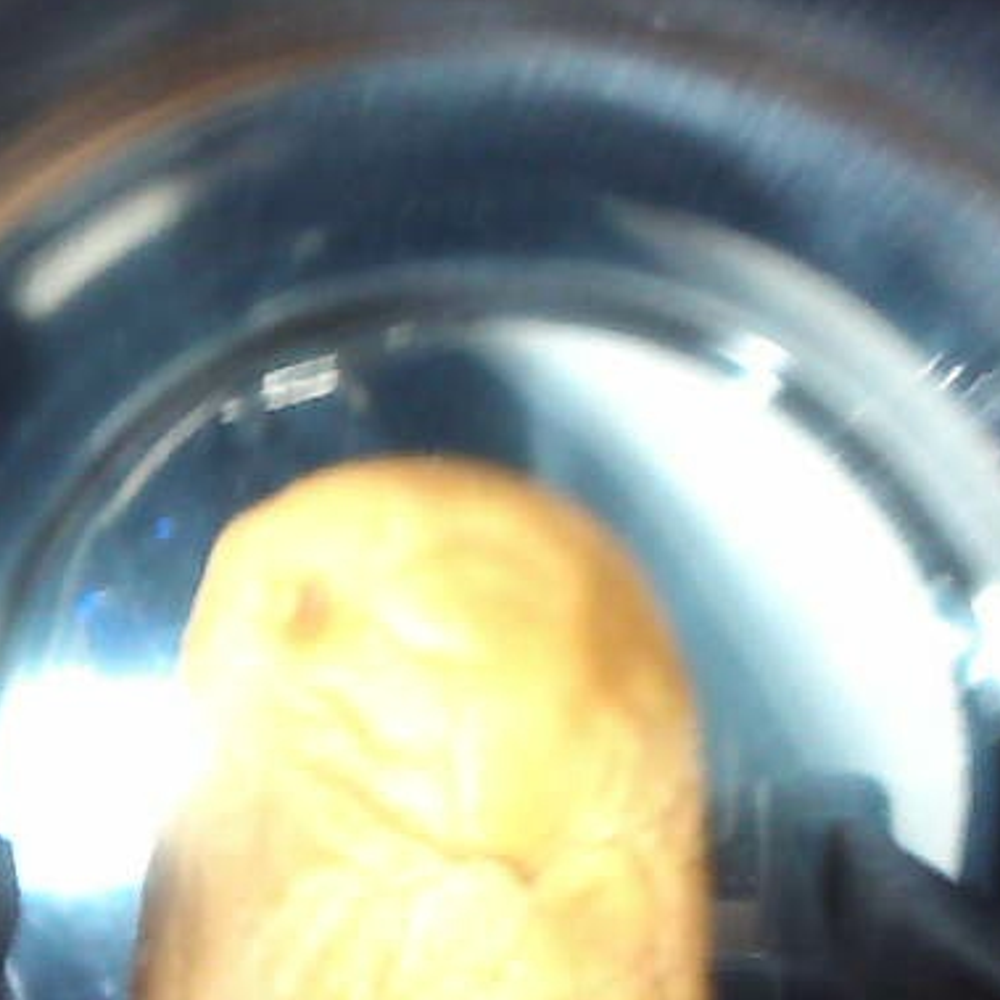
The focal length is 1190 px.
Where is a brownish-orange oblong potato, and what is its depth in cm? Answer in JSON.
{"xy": [420, 982], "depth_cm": 8.8}
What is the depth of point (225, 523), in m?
0.159
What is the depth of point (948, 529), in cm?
13.9
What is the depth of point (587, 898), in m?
0.091
